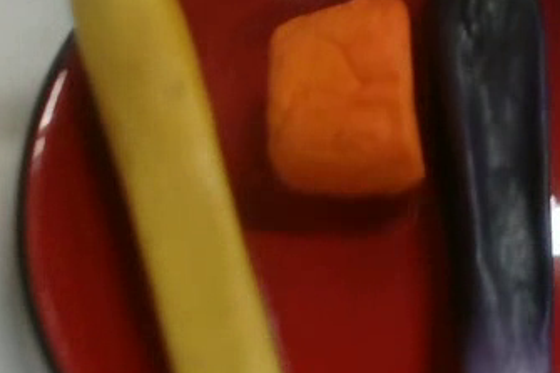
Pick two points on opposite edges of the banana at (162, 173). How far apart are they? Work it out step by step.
Physical span ≈ 3.2 cm
Edges: (122, 184), (221, 158)
Apparent span = √((221 − 122)² + (184 − 158)²) = 102 px
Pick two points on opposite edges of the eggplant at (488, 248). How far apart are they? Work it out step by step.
Physical span ≈ 3.1 cm
Edges: (454, 251), (551, 245)
Apparent span = √((551 − 454)² + (251 − 245)²) = 97 px
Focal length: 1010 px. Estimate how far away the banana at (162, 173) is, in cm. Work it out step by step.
Depth = focal length × physical span ÷ apparent span = 1010 × 3.2 ÷ 102 = 31.7 cm
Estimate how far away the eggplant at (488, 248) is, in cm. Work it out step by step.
Depth = focal length × physical span ÷ apparent span = 1010 × 3.1 ÷ 97 = 32.3 cm
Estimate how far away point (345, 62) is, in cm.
31.9
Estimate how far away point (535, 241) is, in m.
0.320
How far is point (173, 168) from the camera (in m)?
0.316
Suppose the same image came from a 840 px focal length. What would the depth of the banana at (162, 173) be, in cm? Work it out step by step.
Depth = focal length × physical span ÷ apparent span = 840 × 3.2 ÷ 102 = 26.4 cm
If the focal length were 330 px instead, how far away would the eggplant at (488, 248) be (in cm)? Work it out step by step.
Depth = focal length × physical span ÷ apparent span = 330 × 3.1 ÷ 97 = 10.5 cm
